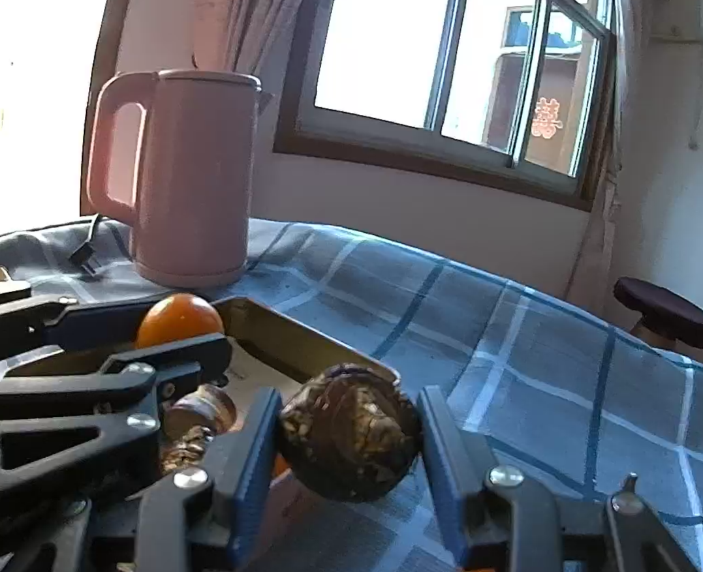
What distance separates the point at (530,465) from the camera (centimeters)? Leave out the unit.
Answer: 24.8
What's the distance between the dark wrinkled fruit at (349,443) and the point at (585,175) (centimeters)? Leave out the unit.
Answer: 244.9
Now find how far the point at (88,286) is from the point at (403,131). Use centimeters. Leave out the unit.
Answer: 126.8
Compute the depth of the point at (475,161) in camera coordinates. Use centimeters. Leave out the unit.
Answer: 164.1
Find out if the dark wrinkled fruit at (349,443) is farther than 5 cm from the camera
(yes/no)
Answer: Yes
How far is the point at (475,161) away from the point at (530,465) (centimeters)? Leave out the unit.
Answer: 158.6
